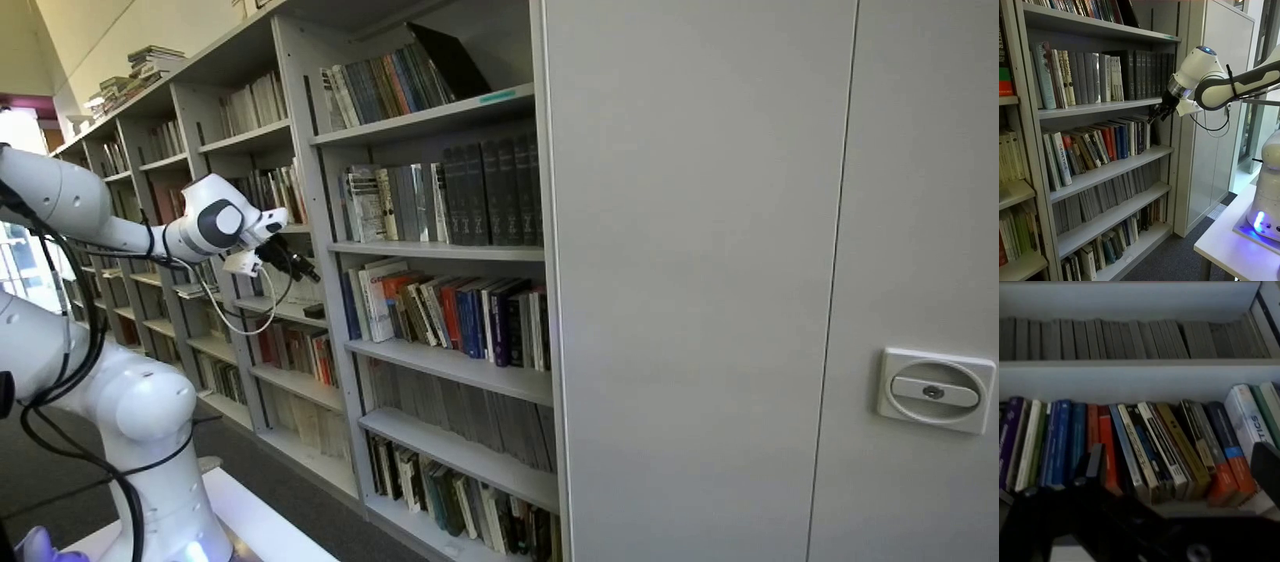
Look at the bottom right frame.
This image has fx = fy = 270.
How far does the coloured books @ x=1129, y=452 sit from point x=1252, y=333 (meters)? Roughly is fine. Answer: Around 0.49 meters
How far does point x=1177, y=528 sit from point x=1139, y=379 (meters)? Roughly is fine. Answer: Around 0.56 meters
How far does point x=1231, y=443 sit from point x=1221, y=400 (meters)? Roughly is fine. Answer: Around 0.12 meters
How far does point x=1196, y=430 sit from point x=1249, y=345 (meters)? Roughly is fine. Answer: Around 0.31 meters
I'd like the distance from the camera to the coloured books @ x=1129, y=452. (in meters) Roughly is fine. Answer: Around 0.63 meters
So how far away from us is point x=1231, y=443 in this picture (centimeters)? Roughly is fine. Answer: Around 64 centimeters
